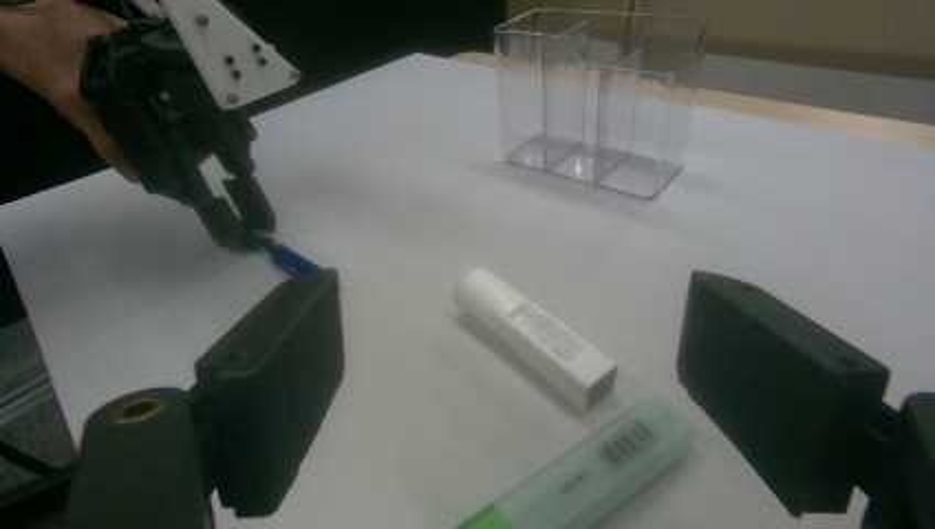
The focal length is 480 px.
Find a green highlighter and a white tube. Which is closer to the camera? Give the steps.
Green highlighter: at (585, 468), depth ~ 17.0 cm
White tube: at (534, 336), depth ~ 21.5 cm
Depths: 17.0 < 21.5
Closer to the camera: green highlighter
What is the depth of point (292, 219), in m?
0.35
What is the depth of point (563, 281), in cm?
27.4
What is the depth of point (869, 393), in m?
0.06
